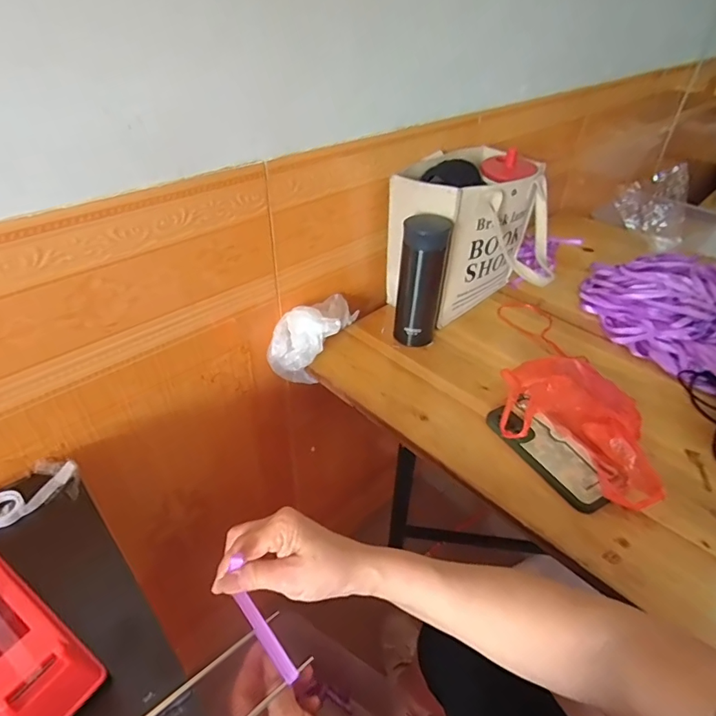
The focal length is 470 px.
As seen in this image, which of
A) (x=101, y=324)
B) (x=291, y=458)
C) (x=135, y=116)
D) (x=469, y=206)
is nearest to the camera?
(x=135, y=116)

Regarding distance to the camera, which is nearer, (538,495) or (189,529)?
(538,495)

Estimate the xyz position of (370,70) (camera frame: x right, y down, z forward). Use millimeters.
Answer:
(21, -478, 783)

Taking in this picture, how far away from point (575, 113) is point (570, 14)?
215 mm

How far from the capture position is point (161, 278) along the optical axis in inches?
21.52

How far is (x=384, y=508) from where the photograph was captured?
44.13 inches

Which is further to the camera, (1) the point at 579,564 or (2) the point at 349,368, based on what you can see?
(2) the point at 349,368

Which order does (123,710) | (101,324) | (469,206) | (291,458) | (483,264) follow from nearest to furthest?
(123,710), (101,324), (469,206), (483,264), (291,458)

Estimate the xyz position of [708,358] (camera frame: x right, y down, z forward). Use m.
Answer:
(0.514, 0.001, 0.689)

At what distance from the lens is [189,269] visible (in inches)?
22.27

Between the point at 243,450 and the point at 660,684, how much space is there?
65.1 cm

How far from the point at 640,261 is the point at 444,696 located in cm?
77.8

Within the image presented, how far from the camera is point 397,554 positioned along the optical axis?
401mm

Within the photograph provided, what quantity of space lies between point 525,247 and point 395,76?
40.7cm

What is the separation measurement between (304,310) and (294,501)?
46.1cm

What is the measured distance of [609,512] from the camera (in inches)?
20.36

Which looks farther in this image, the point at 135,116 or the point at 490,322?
the point at 490,322

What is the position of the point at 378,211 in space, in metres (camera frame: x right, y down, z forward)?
(0.033, -0.238, 0.764)

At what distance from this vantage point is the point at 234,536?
411mm

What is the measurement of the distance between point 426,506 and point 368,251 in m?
0.633

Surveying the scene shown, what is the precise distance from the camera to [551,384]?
61.2cm

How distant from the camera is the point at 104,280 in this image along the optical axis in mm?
502

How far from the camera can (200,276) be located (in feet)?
1.913
